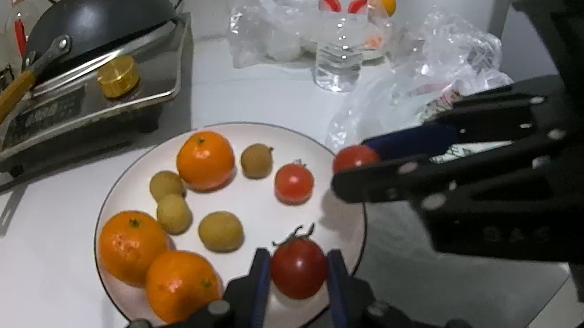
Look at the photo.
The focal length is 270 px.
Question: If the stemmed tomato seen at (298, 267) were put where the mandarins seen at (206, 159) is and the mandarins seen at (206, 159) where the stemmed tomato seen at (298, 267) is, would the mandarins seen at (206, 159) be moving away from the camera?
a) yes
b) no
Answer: b) no

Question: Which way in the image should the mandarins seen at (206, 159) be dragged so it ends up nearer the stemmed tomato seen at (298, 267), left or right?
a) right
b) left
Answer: a) right

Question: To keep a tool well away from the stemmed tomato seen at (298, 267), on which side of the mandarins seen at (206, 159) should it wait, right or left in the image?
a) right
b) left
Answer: b) left

